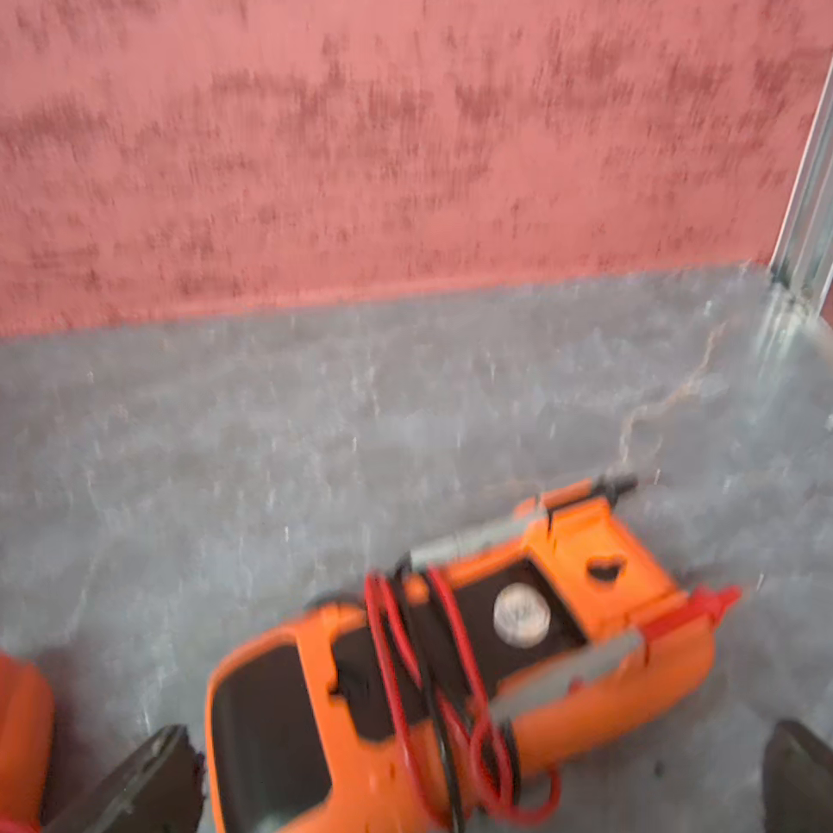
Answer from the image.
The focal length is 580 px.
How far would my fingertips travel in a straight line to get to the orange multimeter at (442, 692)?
about 9.0 cm
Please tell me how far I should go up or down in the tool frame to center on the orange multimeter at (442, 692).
down: 6.2 cm
